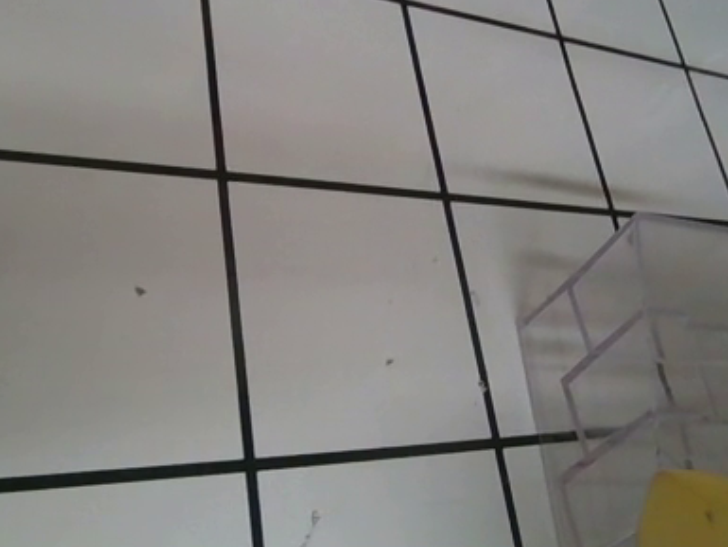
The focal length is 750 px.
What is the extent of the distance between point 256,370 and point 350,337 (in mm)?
39

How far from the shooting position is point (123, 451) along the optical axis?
0.706ft

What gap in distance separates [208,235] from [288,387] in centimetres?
5.8

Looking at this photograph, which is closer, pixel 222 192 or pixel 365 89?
pixel 222 192

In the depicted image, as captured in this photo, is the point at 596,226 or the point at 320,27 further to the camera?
the point at 596,226

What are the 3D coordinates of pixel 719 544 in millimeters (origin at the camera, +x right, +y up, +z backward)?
(37, -28, -84)

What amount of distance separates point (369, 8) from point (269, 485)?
0.211 metres

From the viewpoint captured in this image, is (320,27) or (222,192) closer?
(222,192)

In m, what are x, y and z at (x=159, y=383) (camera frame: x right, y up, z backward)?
(-0.063, -0.034, -0.227)

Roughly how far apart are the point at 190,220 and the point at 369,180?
0.262 ft

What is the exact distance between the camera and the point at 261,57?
0.291 m

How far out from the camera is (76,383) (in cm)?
21.4

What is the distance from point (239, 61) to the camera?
28.4 centimetres

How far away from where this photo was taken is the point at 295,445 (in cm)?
24.5

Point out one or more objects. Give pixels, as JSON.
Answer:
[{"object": "clear tray", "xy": [691, 379]}]

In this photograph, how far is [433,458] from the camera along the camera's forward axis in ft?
0.890

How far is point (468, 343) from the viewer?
0.974 feet

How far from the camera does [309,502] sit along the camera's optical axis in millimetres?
241
